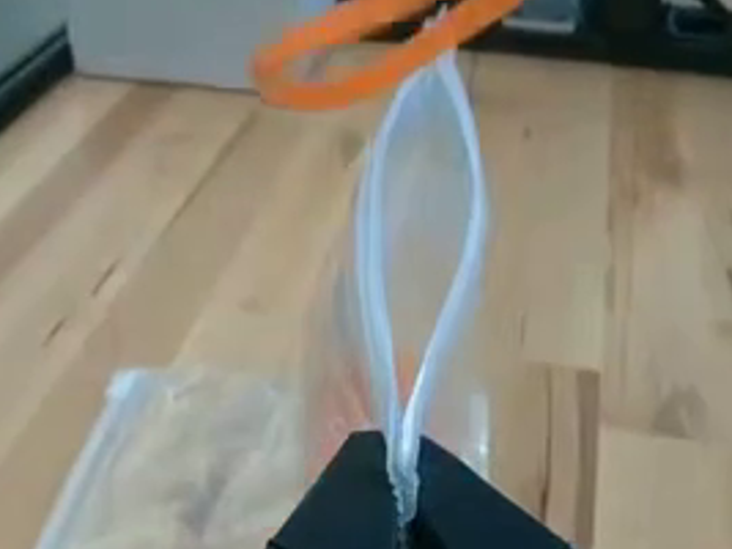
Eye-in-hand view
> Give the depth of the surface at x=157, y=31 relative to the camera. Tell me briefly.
The surface at x=157, y=31 sits 22.5 in from the camera.
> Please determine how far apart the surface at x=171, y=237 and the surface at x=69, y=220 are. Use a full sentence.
The Euclidean distance from the surface at x=171, y=237 to the surface at x=69, y=220 measures 2.3 in.
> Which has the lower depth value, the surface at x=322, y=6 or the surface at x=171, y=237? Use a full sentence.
In the comparison between the surface at x=322, y=6 and the surface at x=171, y=237, the closer to the camera is the surface at x=171, y=237.
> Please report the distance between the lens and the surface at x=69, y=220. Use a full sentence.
The surface at x=69, y=220 has a depth from the camera of 18.2 in.
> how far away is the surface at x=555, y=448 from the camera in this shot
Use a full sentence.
In this image, the depth of the surface at x=555, y=448 is roughly 13.5 in.
